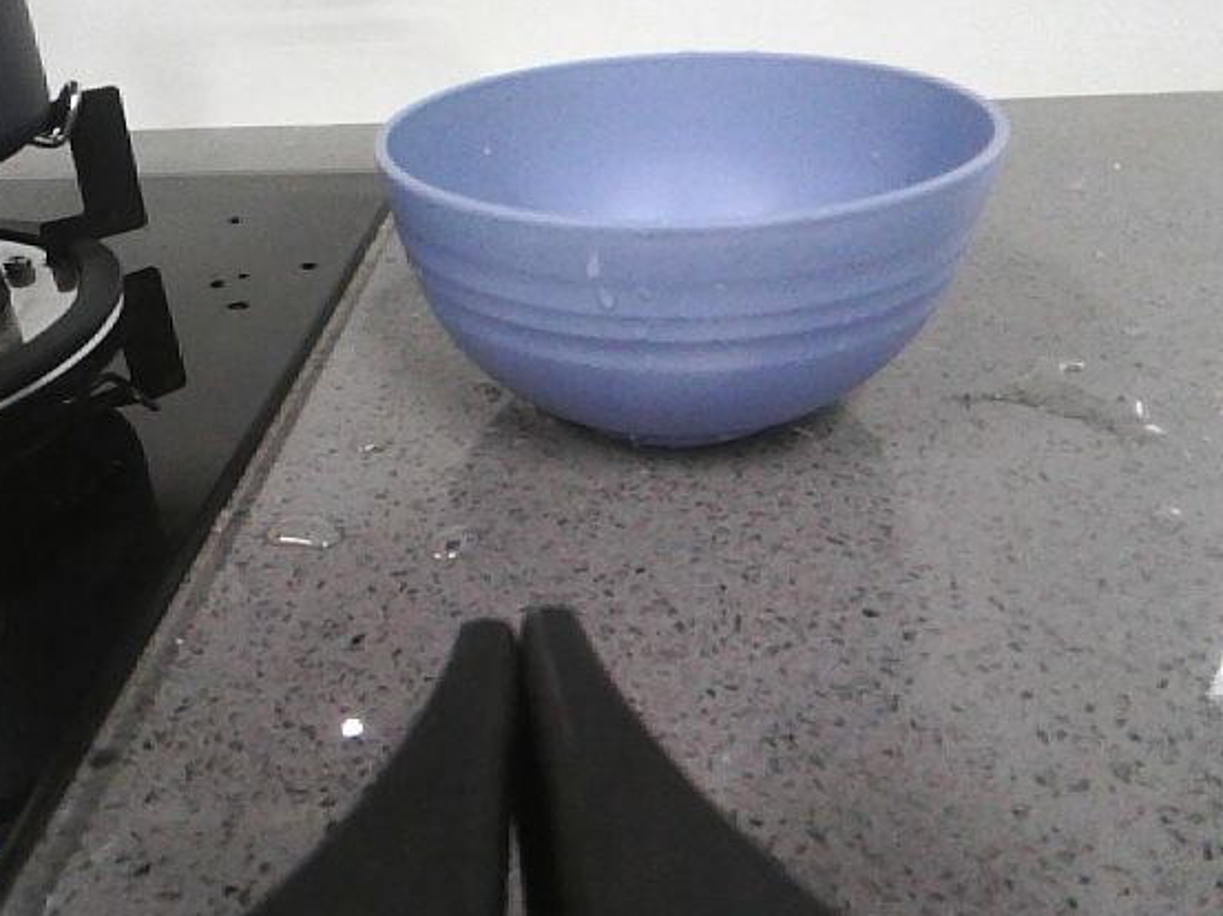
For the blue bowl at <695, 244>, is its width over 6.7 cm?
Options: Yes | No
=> Yes
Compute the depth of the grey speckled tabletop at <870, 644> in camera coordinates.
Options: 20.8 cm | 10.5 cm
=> 20.8 cm
